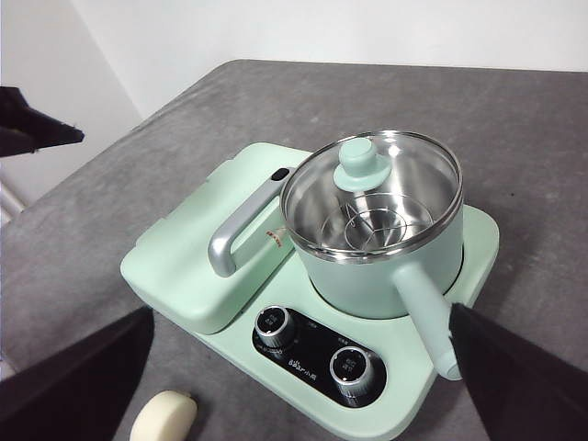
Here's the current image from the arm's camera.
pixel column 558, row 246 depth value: 43 centimeters
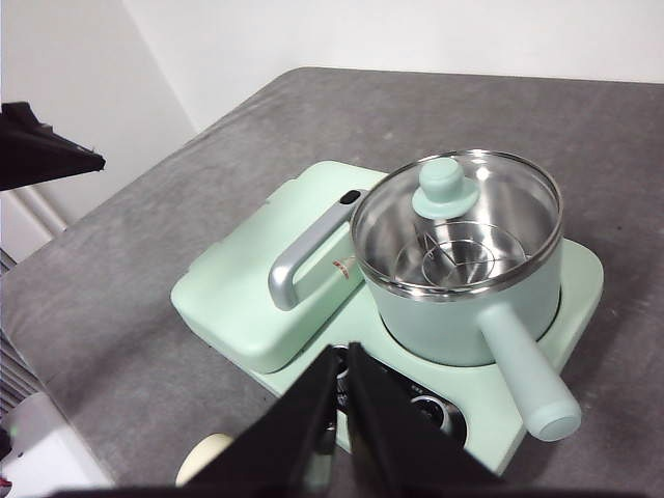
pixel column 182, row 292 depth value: 48 centimeters
